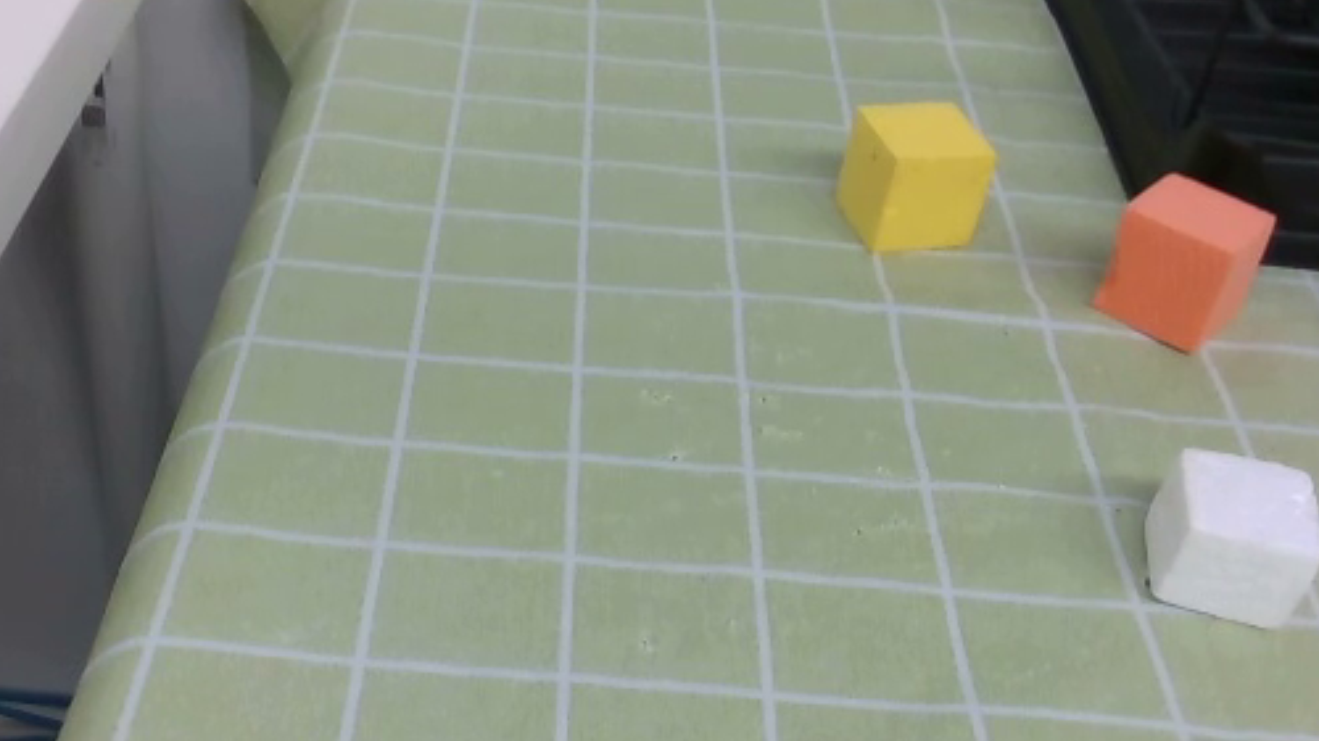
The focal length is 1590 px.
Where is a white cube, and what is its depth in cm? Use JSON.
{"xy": [1233, 536], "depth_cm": 40.0}
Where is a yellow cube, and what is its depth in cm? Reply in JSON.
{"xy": [916, 170], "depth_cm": 52.6}
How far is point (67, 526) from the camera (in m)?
1.055
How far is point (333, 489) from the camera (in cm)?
43.4
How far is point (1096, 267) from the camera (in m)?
0.549
